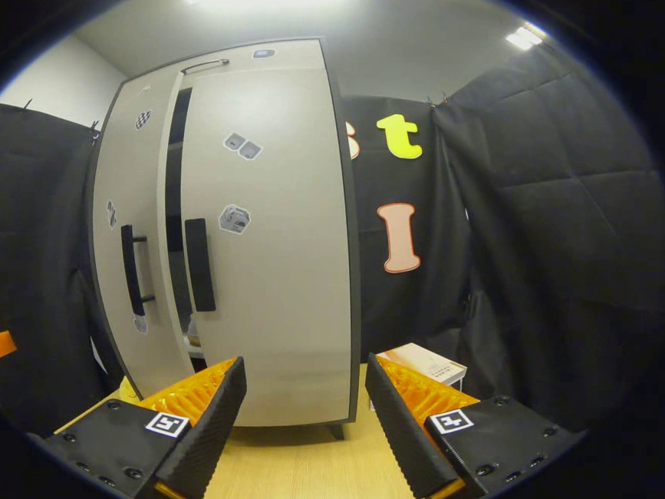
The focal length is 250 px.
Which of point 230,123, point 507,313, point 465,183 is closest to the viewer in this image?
point 230,123

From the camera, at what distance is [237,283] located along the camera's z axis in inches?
12.90

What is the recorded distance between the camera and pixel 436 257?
3.233 feet

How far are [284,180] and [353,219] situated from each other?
12.1 centimetres

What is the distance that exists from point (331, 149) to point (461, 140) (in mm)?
826

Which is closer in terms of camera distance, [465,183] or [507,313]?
[507,313]

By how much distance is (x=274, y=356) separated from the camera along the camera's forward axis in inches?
13.85

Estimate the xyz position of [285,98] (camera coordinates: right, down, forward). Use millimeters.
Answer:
(-67, -280, 324)

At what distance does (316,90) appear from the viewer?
33.3 cm

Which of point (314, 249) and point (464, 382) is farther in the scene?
point (464, 382)

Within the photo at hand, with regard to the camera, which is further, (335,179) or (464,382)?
(464,382)

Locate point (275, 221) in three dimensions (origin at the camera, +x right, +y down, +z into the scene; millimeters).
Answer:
(-79, -45, 333)

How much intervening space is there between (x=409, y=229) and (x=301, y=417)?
33.04 inches

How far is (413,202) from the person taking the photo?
3.170 feet

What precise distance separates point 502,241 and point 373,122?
75.5cm

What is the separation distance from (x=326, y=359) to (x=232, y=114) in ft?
1.564

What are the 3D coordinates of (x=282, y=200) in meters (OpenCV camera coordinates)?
(-0.069, -0.078, 0.333)

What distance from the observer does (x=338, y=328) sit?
36.6 centimetres

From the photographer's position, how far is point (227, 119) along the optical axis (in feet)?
1.010

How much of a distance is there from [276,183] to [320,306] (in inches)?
8.43

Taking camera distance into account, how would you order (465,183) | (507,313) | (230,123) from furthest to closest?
(465,183) → (507,313) → (230,123)

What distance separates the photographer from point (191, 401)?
0.256 feet

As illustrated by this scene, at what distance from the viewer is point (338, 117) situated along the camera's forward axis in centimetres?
34.4
